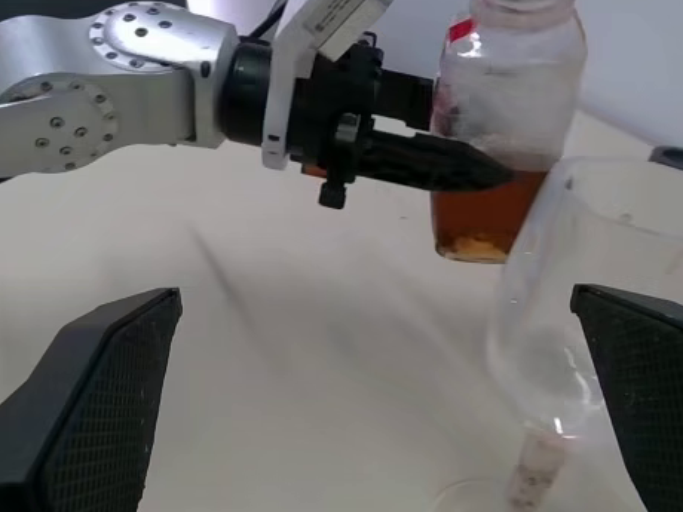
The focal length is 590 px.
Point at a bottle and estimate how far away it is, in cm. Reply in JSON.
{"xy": [512, 54], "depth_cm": 25.1}
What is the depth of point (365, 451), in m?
0.289
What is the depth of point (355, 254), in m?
0.442
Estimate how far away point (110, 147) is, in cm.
28.4
